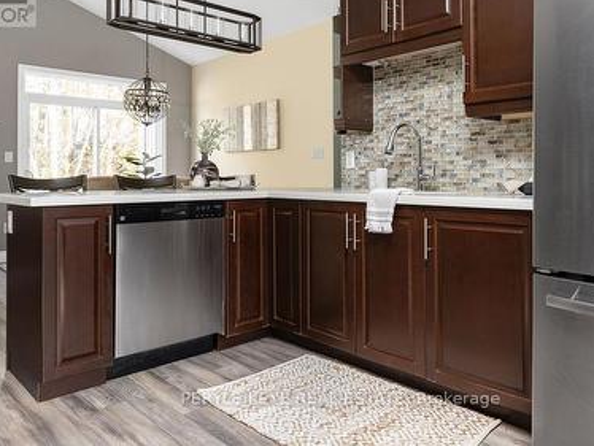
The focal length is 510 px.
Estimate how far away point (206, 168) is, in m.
3.336
